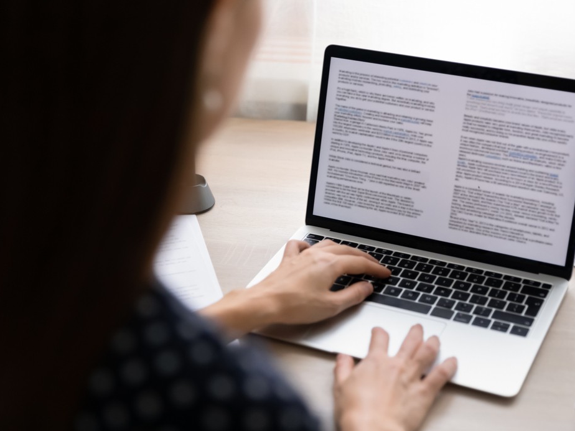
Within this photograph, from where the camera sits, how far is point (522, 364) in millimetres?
777

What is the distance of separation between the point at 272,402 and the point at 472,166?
575 millimetres

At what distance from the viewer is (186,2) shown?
0.39 m

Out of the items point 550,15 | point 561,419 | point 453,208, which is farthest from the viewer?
point 550,15

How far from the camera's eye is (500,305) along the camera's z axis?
875 mm

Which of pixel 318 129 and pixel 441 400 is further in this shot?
pixel 318 129

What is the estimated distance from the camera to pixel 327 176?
104cm

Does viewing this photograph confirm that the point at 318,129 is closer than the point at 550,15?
Yes

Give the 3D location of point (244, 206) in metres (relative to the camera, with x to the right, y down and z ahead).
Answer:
(-0.07, -0.01, 1.17)

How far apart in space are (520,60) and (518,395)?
0.81 metres

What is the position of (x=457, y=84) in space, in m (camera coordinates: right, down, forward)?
(0.22, -0.17, 0.93)

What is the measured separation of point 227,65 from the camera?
1.57 ft

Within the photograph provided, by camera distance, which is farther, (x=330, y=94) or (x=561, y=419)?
(x=330, y=94)

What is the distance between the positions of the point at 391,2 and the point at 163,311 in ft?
3.51

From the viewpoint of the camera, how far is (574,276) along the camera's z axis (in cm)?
95

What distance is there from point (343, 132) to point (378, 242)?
0.52ft

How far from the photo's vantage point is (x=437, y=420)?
2.37 ft

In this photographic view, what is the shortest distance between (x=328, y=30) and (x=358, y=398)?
35.0 inches

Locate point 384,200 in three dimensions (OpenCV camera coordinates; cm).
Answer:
(13, -2, 100)

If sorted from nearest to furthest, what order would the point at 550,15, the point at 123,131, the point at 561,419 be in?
the point at 123,131 < the point at 561,419 < the point at 550,15

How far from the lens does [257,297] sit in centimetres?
85

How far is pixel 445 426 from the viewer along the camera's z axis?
2.34ft

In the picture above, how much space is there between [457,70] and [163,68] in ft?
1.99
